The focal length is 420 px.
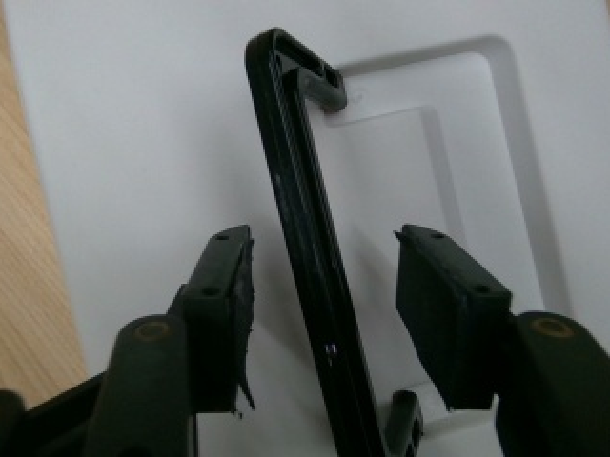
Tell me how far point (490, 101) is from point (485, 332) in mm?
85

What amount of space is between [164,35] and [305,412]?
0.12 meters

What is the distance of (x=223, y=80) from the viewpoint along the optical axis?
124mm

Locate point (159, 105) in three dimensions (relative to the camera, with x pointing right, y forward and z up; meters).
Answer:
(-0.044, 0.123, 0.037)

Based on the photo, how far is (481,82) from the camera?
0.421 feet

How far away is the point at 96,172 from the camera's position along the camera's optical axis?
0.401 ft

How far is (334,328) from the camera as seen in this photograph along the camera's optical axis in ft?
0.26

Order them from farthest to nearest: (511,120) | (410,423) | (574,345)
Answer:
(511,120) → (410,423) → (574,345)

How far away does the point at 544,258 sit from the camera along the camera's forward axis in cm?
12.8

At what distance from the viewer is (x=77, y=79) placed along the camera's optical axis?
0.399ft

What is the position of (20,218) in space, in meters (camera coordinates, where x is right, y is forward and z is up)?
(-0.095, 0.134, 0.003)

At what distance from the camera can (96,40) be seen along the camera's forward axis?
0.12 m

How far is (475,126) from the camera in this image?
12.8 centimetres

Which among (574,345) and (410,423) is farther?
(410,423)

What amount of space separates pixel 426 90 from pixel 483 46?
21 millimetres

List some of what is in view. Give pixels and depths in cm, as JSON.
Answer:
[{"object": "black hinged handle", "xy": [307, 229], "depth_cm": 7.9}]

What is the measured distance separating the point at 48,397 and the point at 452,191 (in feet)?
0.49
